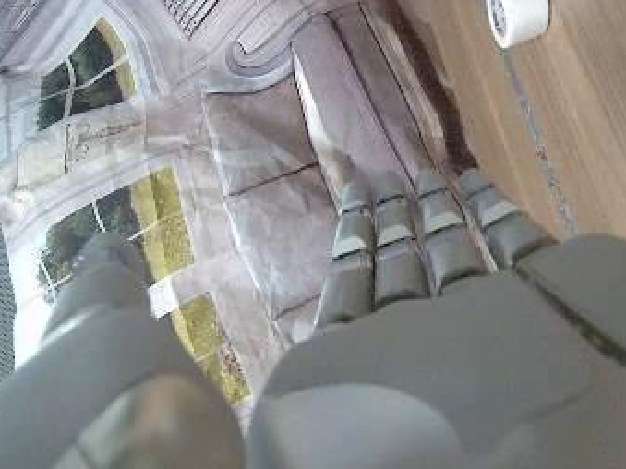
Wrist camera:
Q: Find out if the spot at (464, 113) is farther than 1000 mm from the camera
Answer in JSON.
A: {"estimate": false}
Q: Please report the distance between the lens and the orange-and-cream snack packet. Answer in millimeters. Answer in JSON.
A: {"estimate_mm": null}
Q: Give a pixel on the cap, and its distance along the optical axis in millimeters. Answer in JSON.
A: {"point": null, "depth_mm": null}
Q: What distance separates the spot at (76, 135) from the camera in millimeters? Answer in JSON.
A: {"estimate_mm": 718}
